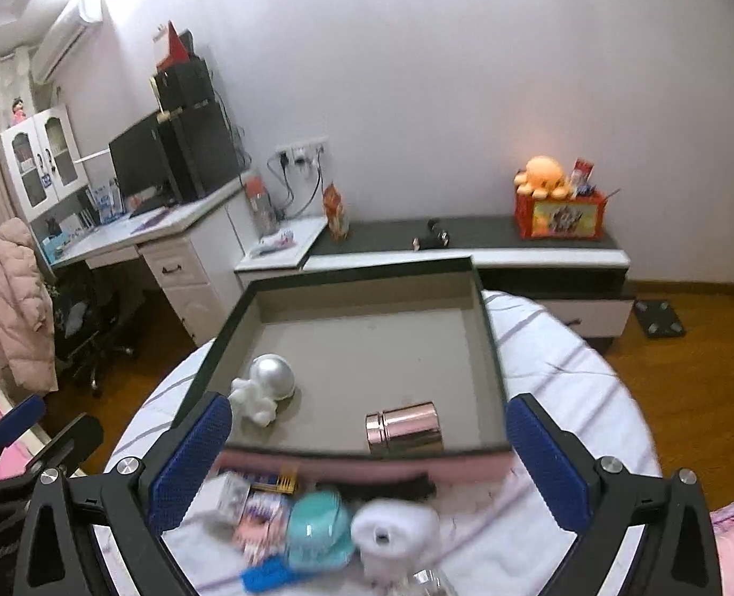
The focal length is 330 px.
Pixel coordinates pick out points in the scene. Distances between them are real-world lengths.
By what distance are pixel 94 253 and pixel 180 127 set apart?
0.770m

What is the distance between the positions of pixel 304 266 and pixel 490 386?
1.010 meters

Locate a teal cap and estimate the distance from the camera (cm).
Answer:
(316, 530), 17.5 cm

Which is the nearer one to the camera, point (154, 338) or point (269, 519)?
point (269, 519)

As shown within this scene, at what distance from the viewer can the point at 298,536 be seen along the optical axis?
0.569ft

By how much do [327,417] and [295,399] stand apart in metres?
0.042

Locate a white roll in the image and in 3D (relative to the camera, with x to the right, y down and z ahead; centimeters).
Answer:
(397,530), at (1.8, 13.8, 16.0)

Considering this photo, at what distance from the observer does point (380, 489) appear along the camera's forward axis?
216mm

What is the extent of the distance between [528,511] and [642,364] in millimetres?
1254

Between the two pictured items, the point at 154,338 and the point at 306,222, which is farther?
the point at 154,338

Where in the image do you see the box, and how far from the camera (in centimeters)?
[372,347], 35.6 centimeters

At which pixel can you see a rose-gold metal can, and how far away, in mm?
[404, 426], 221 mm

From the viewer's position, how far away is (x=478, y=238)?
1.132m

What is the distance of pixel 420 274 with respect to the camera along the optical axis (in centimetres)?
38.3

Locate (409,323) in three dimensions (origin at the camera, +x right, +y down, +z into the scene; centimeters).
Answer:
(4.8, 2.9, 37.4)

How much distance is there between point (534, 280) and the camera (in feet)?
3.277

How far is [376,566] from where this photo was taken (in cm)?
16.1

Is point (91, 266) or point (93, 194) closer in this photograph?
point (91, 266)

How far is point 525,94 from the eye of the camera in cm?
94.2

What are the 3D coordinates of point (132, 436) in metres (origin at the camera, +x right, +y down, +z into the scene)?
(-0.283, 0.166, 0.297)

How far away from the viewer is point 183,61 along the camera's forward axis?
884 mm
